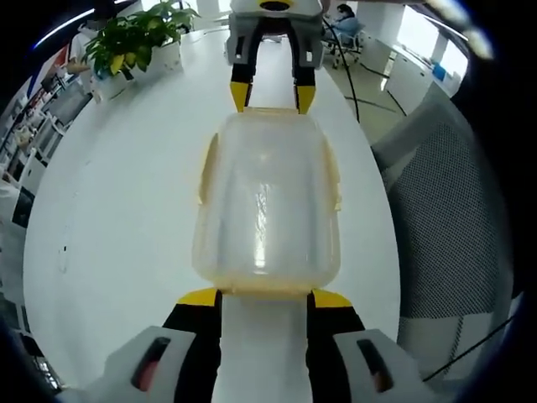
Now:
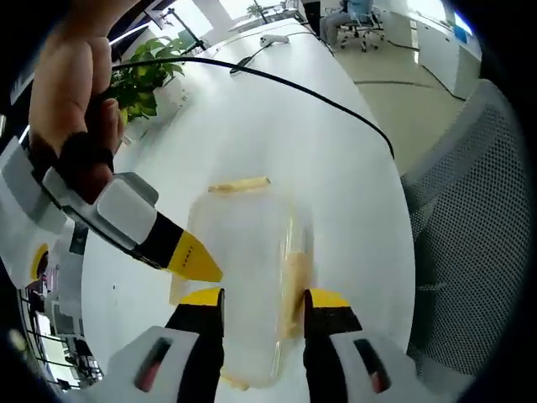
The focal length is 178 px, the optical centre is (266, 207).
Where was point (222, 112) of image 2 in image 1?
[219, 80]
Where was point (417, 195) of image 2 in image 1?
[384, 159]
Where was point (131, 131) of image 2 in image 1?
[108, 87]
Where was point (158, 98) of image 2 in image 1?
[153, 56]
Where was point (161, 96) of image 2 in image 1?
[156, 55]
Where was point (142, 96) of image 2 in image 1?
[141, 49]
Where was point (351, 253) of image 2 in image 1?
[345, 186]
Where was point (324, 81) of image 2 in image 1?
hidden
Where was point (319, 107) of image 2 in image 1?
hidden
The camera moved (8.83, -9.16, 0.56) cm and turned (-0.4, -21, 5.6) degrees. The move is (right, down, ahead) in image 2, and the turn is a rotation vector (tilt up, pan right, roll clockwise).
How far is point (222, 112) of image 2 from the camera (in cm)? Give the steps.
Match in image 1: (219, 80)
Lens distortion: too large to triangulate
Depth by eye: about 37.1 cm
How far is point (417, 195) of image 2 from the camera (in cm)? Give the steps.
Match in image 1: (384, 159)
Lens distortion: too large to triangulate
Depth by eye: about 15.3 cm
